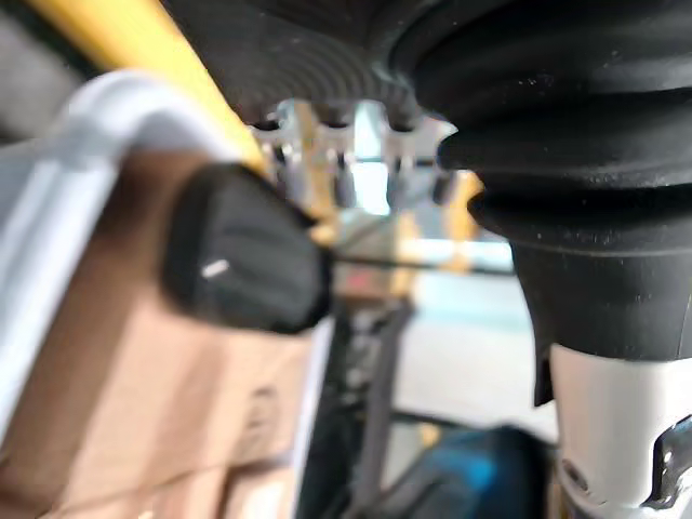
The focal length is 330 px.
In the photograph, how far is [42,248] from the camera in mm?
157

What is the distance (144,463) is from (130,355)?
70 millimetres

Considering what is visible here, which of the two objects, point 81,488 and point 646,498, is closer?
point 646,498

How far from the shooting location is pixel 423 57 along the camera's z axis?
64 millimetres

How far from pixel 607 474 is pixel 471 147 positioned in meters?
0.103

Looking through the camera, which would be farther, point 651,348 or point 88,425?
point 88,425

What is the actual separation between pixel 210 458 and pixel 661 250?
12.06 inches

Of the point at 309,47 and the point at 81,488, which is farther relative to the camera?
the point at 81,488

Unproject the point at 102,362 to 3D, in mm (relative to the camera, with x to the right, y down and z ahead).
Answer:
(-134, 50, 174)

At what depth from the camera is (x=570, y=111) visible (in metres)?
0.051

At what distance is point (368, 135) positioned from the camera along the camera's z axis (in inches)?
5.50

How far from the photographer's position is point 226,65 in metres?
0.084

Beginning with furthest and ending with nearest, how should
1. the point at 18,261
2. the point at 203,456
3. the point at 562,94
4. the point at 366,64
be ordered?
the point at 203,456 > the point at 18,261 > the point at 366,64 > the point at 562,94

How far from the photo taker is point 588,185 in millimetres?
55

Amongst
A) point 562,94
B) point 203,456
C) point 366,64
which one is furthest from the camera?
point 203,456

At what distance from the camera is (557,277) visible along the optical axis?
0.070 metres

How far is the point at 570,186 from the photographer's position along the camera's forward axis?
5.8 centimetres

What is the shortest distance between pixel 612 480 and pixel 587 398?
3.6 centimetres

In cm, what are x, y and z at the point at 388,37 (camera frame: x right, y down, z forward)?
(0.6, -4.4, 6.2)

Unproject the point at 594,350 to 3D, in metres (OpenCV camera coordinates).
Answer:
(0.054, 0.019, 0.074)

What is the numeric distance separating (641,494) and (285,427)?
0.362 meters

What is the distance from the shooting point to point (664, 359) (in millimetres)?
68

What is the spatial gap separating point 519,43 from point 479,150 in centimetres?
1.7
